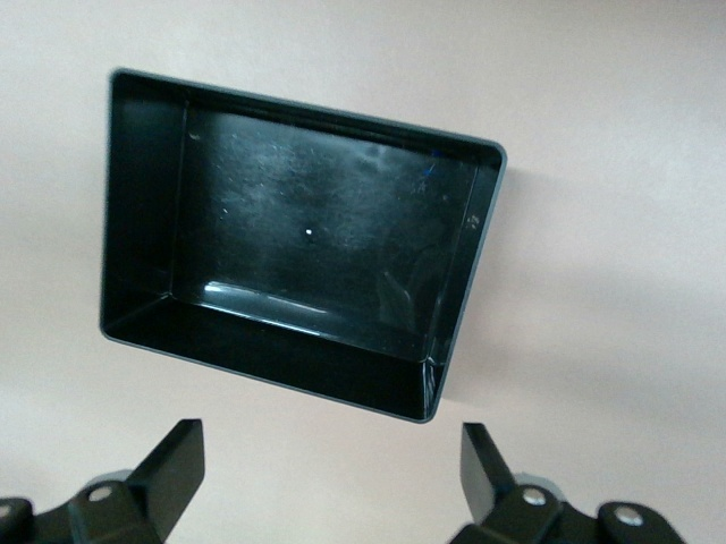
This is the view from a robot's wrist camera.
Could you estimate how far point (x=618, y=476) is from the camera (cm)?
47.4 centimeters
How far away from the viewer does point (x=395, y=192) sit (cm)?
42.4 centimeters
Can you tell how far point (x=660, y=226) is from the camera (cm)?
40.7 centimeters
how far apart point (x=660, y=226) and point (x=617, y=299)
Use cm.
7.9 centimeters
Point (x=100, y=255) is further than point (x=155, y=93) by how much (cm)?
11.7 centimeters
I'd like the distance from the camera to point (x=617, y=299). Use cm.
42.9 centimeters
